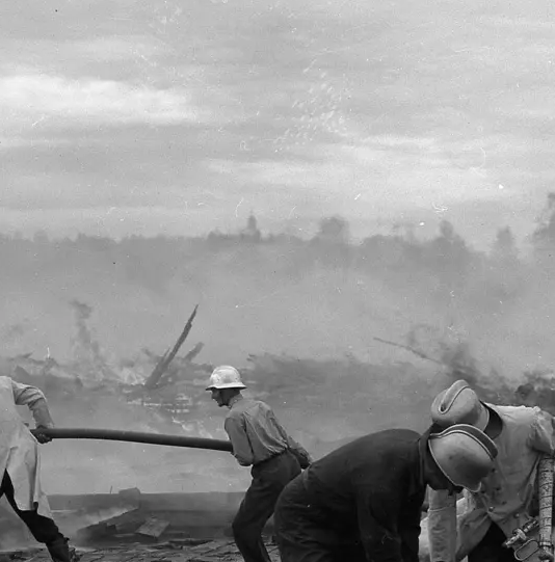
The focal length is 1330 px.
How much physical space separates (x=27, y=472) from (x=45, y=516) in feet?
1.35

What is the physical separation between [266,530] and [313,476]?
26.7 ft

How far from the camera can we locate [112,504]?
15.6 meters

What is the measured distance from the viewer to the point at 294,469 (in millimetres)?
10749

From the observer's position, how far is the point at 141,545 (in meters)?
13.3

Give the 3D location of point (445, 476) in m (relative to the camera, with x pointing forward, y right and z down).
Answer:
(5.79, 0.72, 0.85)

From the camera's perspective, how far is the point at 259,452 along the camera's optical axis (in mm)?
10660

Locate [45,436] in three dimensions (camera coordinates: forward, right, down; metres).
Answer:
(11.29, -2.00, 1.34)

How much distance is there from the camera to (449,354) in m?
24.1

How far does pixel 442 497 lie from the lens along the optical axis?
6.42 m

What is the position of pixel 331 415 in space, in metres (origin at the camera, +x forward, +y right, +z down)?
(23.28, 0.93, 2.34)

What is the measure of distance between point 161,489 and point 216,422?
157 centimetres

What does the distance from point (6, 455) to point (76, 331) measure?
1493 centimetres

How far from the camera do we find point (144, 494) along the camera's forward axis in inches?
606

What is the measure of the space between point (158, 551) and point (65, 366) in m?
12.1

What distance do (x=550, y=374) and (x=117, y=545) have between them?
1159 cm

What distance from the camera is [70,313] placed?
85.3ft

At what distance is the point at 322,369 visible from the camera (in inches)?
953
